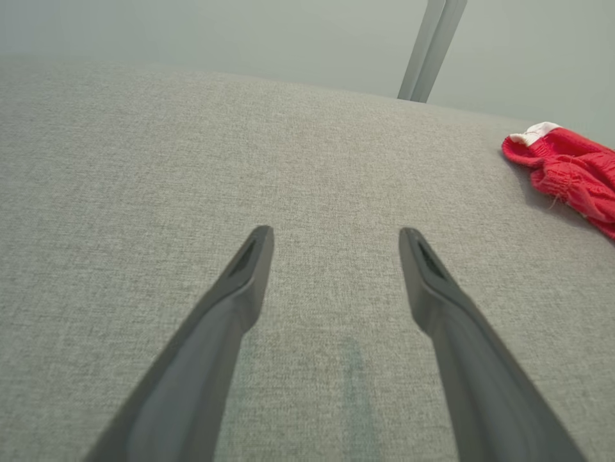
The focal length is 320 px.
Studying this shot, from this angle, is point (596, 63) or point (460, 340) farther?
point (596, 63)

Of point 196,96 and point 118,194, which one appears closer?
point 118,194

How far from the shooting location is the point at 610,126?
2.353 ft

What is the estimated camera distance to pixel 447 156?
0.264 m

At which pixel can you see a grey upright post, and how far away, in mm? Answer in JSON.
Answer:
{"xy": [432, 44], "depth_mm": 597}

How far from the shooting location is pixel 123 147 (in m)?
0.213

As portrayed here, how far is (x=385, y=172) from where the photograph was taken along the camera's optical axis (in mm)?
233

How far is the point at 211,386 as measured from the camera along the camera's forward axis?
65 mm

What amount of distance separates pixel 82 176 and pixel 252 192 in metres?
0.102

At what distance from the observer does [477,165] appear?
0.854 feet

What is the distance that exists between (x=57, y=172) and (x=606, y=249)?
0.371 metres

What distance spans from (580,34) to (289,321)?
32.90 inches

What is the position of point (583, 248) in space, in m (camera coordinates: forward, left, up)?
(0.205, -0.193, -0.012)

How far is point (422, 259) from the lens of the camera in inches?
3.44

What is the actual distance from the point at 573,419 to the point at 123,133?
12.26 inches

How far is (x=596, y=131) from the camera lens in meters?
0.726

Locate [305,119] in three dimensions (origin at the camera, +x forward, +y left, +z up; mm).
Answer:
(278, 2, 101)

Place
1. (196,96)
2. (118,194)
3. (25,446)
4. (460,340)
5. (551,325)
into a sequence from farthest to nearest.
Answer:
(196,96)
(118,194)
(551,325)
(25,446)
(460,340)
